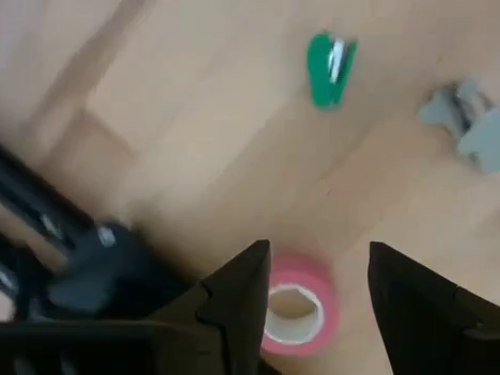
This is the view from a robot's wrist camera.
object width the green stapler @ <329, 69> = 24 mm
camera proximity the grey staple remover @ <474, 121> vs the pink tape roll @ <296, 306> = the grey staple remover
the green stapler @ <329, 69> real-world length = 37 mm
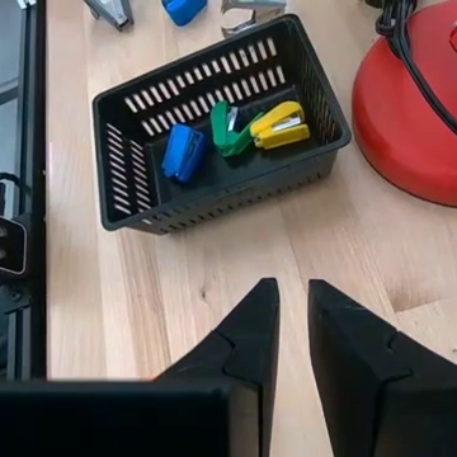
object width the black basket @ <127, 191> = 104 mm
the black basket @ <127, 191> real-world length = 151 mm
